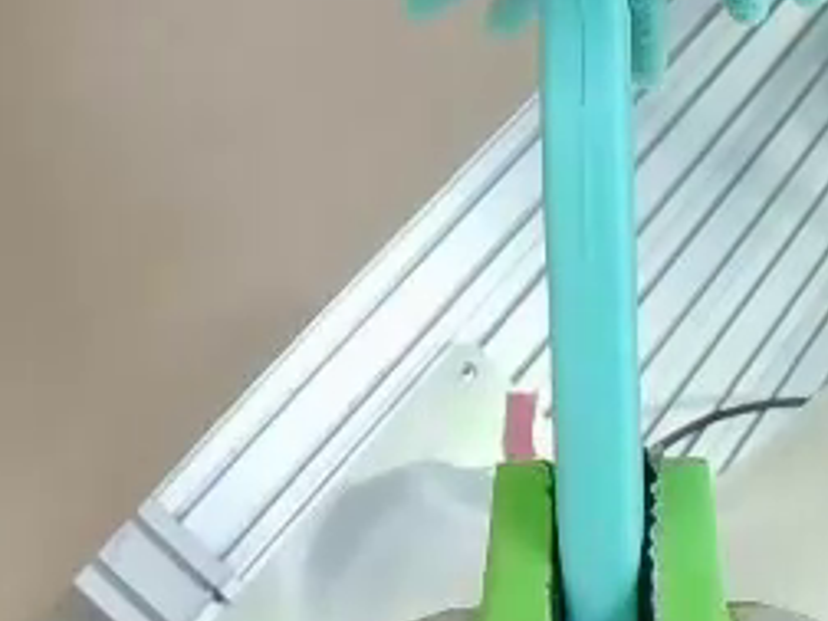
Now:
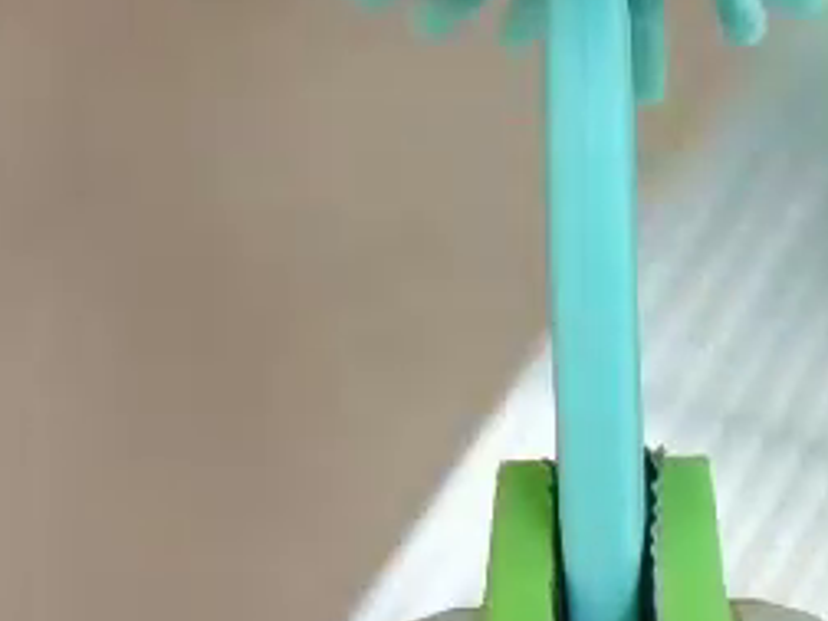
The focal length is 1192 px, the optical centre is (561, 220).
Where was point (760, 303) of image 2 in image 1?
[778, 57]
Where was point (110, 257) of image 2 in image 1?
out of view
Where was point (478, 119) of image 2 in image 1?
out of view
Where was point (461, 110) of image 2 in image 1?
out of view
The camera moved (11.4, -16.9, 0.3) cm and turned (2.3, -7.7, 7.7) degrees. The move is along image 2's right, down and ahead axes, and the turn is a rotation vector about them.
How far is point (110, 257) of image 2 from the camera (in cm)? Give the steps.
In image 1: out of view, so can't triangulate
Depth by eye ≈ 51.4 cm
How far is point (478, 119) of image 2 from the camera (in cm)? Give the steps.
In image 1: out of view, so can't triangulate
Depth by eye ≈ 60.0 cm
